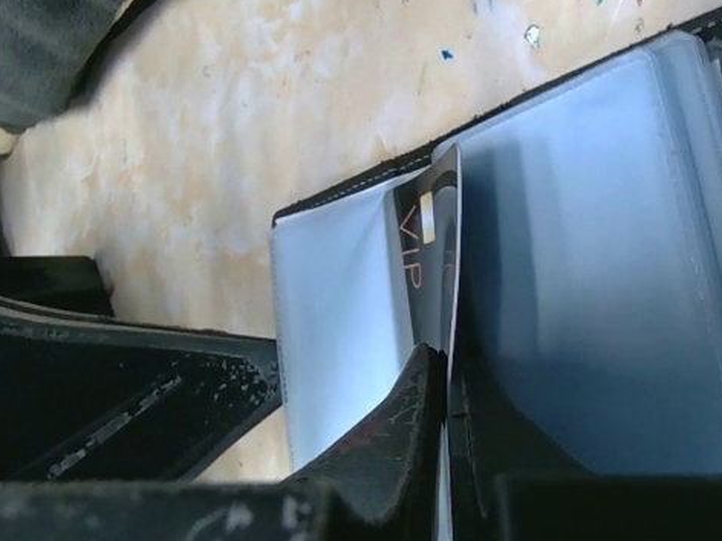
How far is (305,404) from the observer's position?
0.193 meters

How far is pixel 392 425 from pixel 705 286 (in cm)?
5.8

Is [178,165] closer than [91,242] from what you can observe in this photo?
Yes

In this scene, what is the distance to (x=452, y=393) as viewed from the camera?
117 mm

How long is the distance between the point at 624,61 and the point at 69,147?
0.322m

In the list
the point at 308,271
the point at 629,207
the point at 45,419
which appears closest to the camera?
the point at 629,207

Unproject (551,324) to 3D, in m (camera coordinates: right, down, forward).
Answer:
(0.039, 0.011, 0.130)

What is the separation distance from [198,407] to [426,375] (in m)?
0.086

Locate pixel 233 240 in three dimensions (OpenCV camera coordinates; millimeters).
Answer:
(-43, -11, 243)

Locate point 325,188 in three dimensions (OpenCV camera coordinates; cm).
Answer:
(-1.0, -2.4, 20.1)

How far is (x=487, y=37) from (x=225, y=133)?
0.121 meters

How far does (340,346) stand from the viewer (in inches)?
7.20

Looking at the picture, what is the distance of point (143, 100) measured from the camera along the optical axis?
297 mm

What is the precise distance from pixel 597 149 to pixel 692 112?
19 millimetres

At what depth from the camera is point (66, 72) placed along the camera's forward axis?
1.004 feet

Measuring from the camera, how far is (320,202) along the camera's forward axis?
0.194 m

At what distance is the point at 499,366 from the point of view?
141mm

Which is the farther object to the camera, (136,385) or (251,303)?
(251,303)

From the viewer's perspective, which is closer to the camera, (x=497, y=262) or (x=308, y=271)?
(x=497, y=262)

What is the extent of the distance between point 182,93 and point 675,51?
8.00 inches

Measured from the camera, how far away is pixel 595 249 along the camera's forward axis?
12.2cm

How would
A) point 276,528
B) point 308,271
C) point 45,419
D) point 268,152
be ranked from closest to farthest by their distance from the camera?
point 276,528 → point 45,419 → point 308,271 → point 268,152

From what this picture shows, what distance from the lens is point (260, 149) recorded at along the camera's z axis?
0.227 metres
